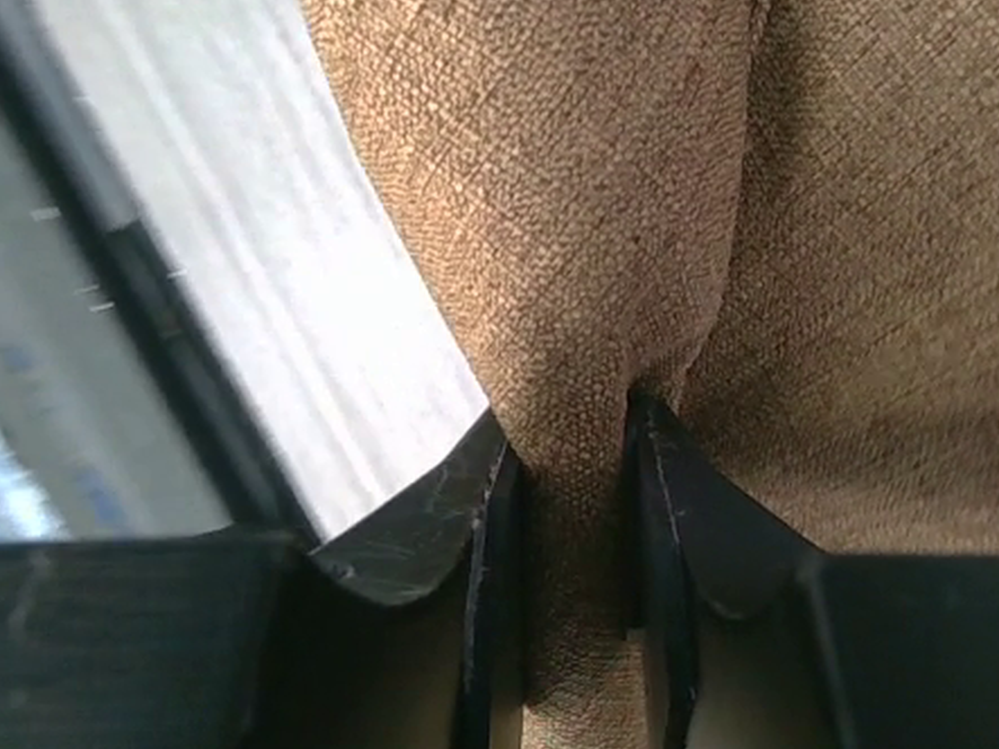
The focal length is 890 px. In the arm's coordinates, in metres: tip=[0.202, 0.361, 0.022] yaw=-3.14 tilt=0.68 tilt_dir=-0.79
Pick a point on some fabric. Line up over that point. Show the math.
Fabric: pixel (867, 109)
Going straight down, the gripper lands at: (606, 399)
Offset right in the image ≈ 0.039 m
Offset up in the image ≈ 0.055 m
Image right, in the arm's axes = (cos(yaw), sin(yaw)) = (cos(-3.14), sin(-3.14)) = (-1.000, -0.002)
Image up, in the arm's axes = (-sin(yaw), cos(yaw)) = (0.002, -1.000)
Move = offset right · image right + offset up · image up = 0.039 · (-1.000, -0.002) + 0.055 · (0.002, -1.000) = (-0.039, -0.055) m
Target = tip + move = (0.202, 0.361) + (-0.039, -0.055) = (0.163, 0.306) m
Length of the move = √((-0.039)² + (-0.055)²) = 0.067 m
Already lined up (within 0.02 m)? 0.067 ≥ 0.02, so no
